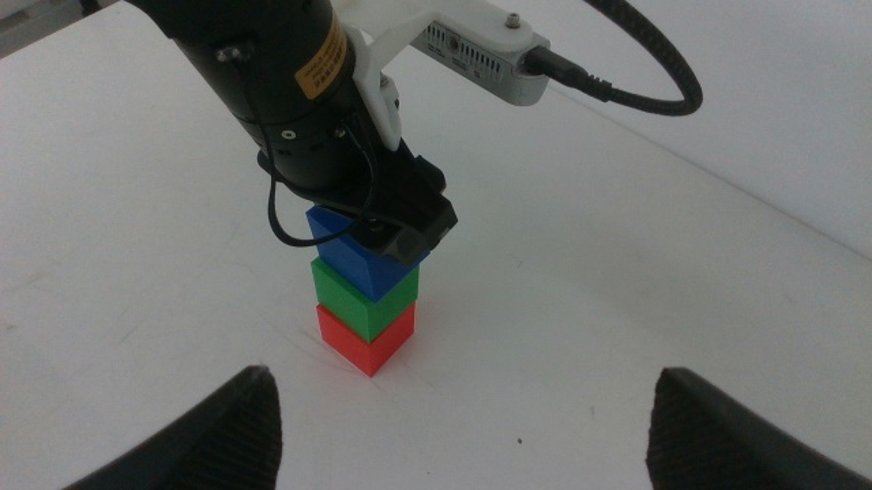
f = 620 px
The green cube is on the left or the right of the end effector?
I'd say left.
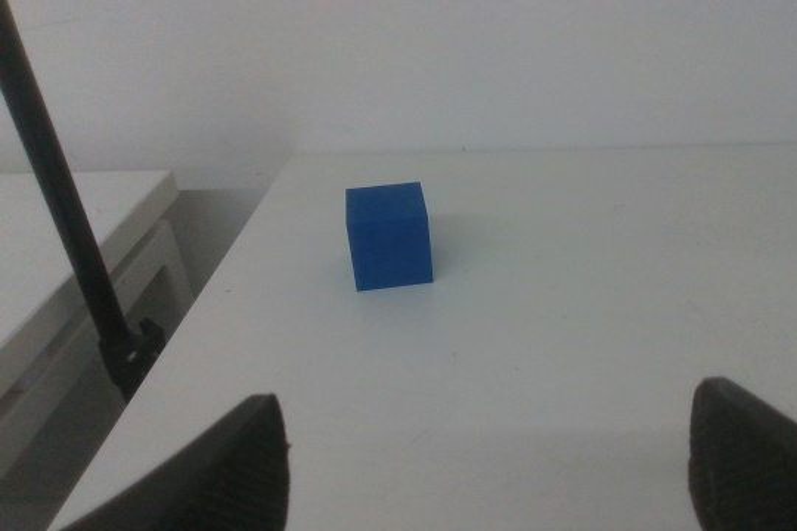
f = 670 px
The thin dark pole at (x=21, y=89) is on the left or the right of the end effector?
I'd say left.
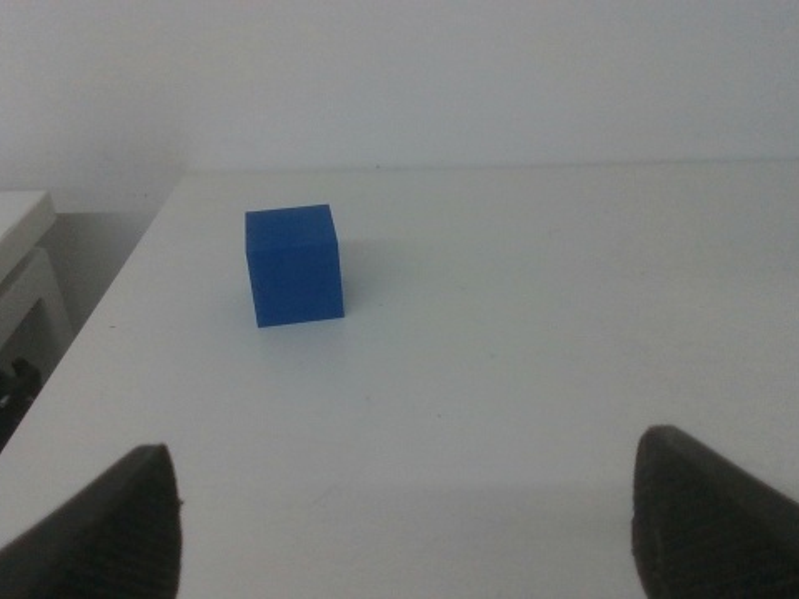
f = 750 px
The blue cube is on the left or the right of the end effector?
I'd say left.
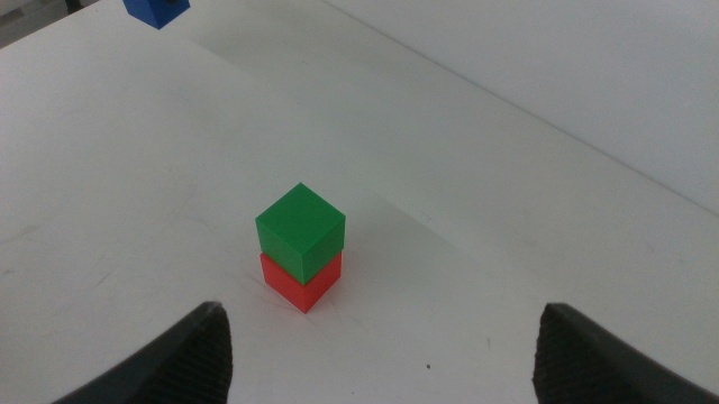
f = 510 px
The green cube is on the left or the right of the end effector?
I'd say left.
